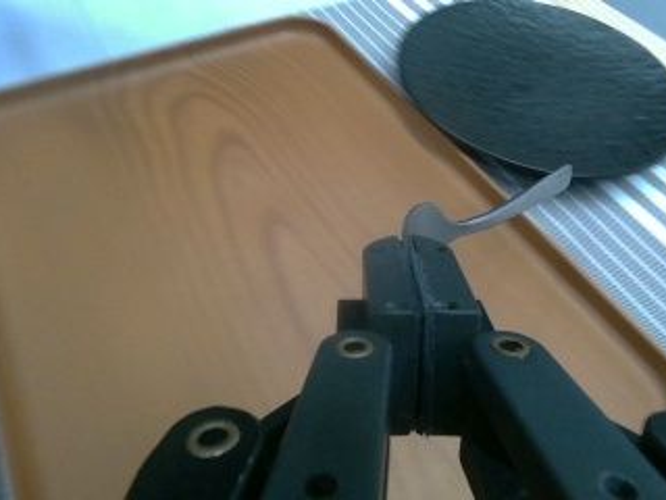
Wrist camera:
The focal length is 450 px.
Question: How much distance separates the camera from the mat at [652, 240]? (in cm)
Answer: 25.9 centimetres.

Question: The spot at pixel [373, 94] is how far from the camera? (in cm)
Answer: 32.4 centimetres.

Question: Please identify which of the plate at [544, 84] and the spot at pixel [225, 319] is nearest the camera.
Answer: The spot at pixel [225, 319].

Question: How far away from the viewer does the spot at pixel [46, 330] sit? (in cm)
Answer: 22.0 centimetres.

Question: The mat at [652, 240] is how far from the plate at [544, 84]? (in cm)
Answer: 14.0 centimetres.

Question: Depth reading at the spot at pixel [209, 398]? (in cm)
Answer: 20.3 centimetres.

Question: Depth to the spot at pixel [419, 98], please. (in cm)
Answer: 30.1 centimetres.

